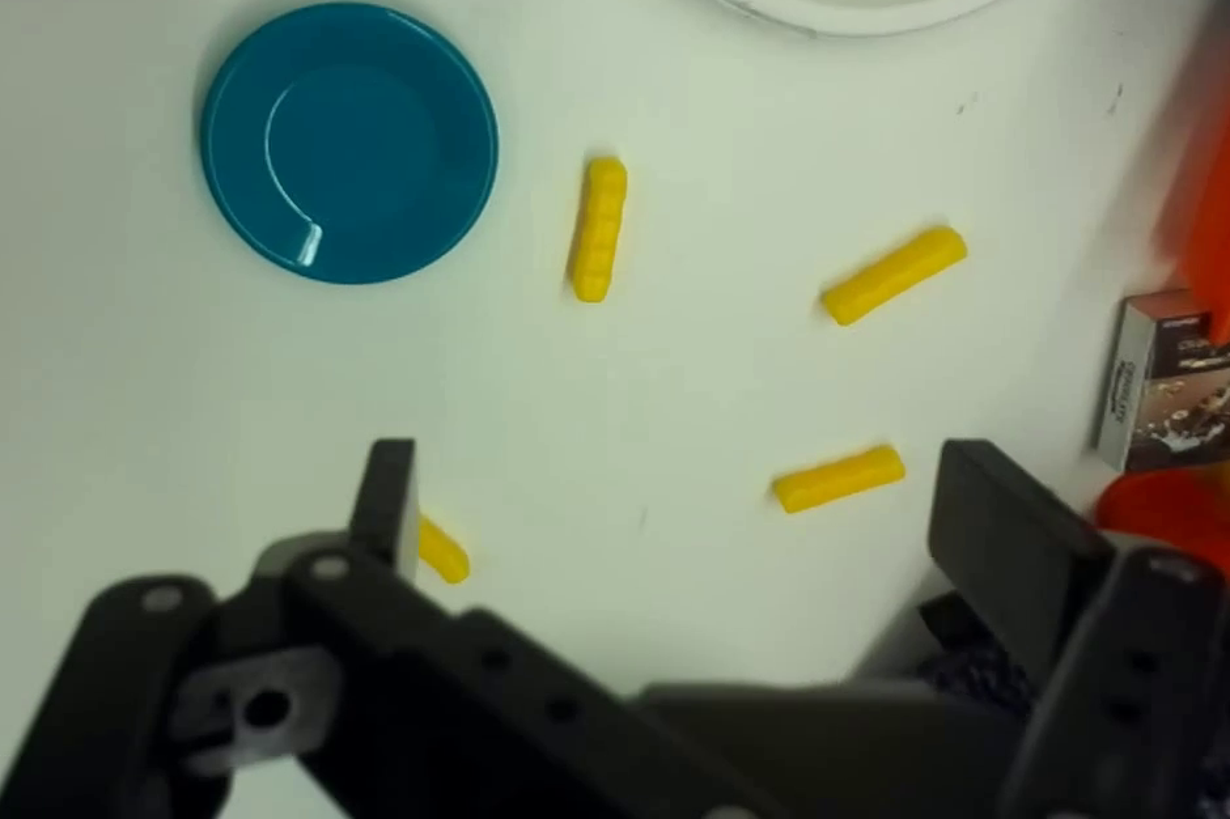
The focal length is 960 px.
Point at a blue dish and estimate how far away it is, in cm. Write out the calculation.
Location: (351, 134)
Edge pixels: (200, 143), (496, 143)
Apparent size = 496 - 200 = 296 px
Physical size: about 9.8 cm
Distance = focal length * physical size / apparent size = 960 * 9.8 / 296 = 31.8 cm
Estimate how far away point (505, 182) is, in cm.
34.3
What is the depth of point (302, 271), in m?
0.35
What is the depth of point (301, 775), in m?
0.51
